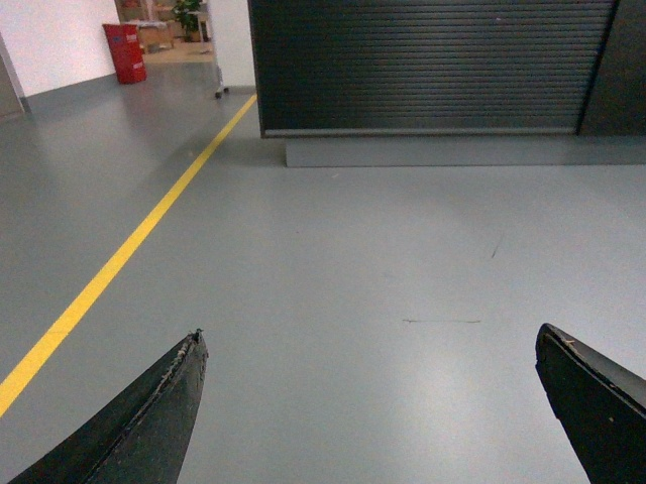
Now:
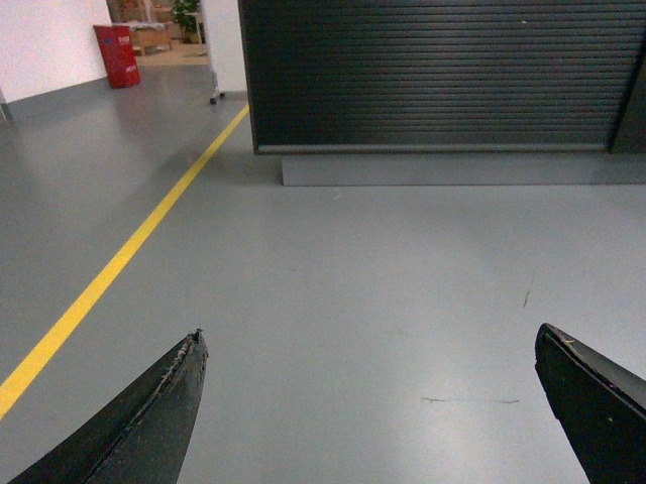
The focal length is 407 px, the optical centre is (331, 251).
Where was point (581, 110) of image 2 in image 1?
[552, 97]
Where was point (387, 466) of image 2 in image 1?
[375, 364]
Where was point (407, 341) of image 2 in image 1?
[394, 281]
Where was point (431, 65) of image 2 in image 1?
[418, 57]
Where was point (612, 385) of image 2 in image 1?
on the gripper
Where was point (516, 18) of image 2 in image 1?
[491, 16]
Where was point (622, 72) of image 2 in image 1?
[585, 63]
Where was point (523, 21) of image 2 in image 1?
[497, 18]
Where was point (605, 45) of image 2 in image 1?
[570, 40]
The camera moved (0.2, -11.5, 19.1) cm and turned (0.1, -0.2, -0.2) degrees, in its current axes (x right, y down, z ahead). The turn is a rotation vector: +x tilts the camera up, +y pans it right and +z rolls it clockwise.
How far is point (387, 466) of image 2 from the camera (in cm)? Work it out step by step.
In image 1: (375, 364)
Lens distortion: small
With the camera's turn undone = (375, 364) rotated by (-0.1, 0.2, 0.2) degrees = (376, 365)
Shift in y = 365 − 466 = -101 px
Pixels from centre = 365 − 251 = 114 px
Depth = (focal length × move down − pixels from centre × move ahead) ÷ shift = (407 × (-11.5) − 114 × 19.1) ÷ (-101) = (-4680.5 − 2177.4) ÷ (-101) = -6857.9 ÷ (-101) = 67.9 cm
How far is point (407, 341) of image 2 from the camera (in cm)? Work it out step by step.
In image 1: (394, 281)
Lens distortion: small
With the camera's turn undone = (394, 281) rotated by (-0.1, 0.2, 0.2) degrees = (395, 282)
Shift in y = 282 − 341 = -59 px
Pixels from centre = 282 − 251 = 31 px
Depth = (focal length × move down − pixels from centre × move ahead) ÷ shift = (407 × (-11.5) − 31 × 19.1) ÷ (-59) = (-4680.5 − 592.1) ÷ (-59) = -5272.6 ÷ (-59) = 89.4 cm
